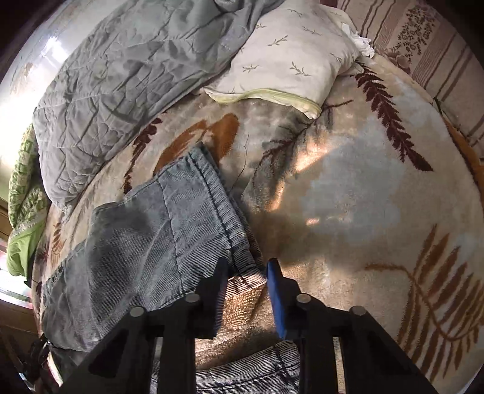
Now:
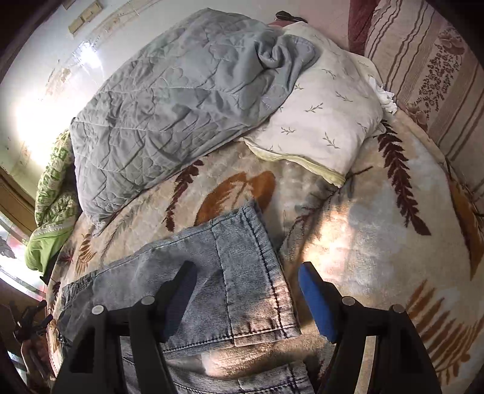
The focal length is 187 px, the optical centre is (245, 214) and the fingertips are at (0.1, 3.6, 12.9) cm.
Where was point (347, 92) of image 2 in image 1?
[316, 28]
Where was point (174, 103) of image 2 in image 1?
[126, 60]
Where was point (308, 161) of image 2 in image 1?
[274, 90]
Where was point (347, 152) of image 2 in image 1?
[320, 80]
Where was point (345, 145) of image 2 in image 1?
[318, 73]
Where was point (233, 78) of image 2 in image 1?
[187, 23]
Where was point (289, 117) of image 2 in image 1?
[251, 55]
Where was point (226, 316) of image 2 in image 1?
[176, 271]
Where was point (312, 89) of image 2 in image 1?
[276, 26]
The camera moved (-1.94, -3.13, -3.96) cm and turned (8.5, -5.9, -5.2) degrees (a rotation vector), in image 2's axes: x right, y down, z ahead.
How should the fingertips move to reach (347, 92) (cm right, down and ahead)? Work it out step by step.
Match in image 1: (316, 28)
Lens distortion: too large to triangulate
Estimated depth ≈ 18.9 cm
Right of the camera ≈ 14.2 cm
Down from the camera ≈ -16.8 cm
Offset = (right, down, depth) - fingertips = (14.2, -16.8, 18.9) - (0.1, 3.6, 12.9) = (14.1, -20.4, 6.0) cm
Between the fingers? no
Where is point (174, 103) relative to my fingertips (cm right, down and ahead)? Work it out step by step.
Match in image 1: (126, 60)
Lens distortion: too large to triangulate
Estimated depth ≈ 24.2 cm
Right of the camera ≈ -11.3 cm
Down from the camera ≈ -17.5 cm
Offset = (right, down, depth) - fingertips = (-11.3, -17.5, 24.2) - (0.1, 3.6, 12.9) = (-11.4, -21.1, 11.3) cm
Between the fingers? no
